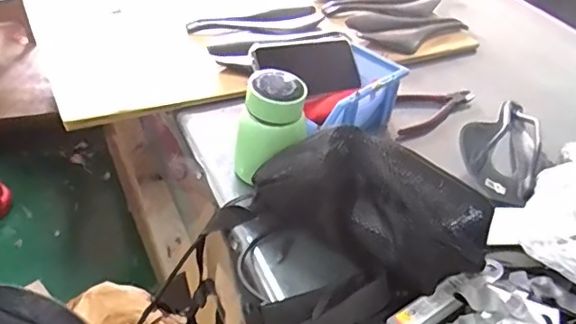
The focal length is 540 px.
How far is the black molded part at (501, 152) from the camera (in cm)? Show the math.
Edges: (508, 100), (508, 205)
Real size ≈ 13.3 cm
Size in pixels = 205 - 100 = 105 px
Distance = focal length * real size / size in pixels = 540 * 13.3 / 105 = 68.4 cm
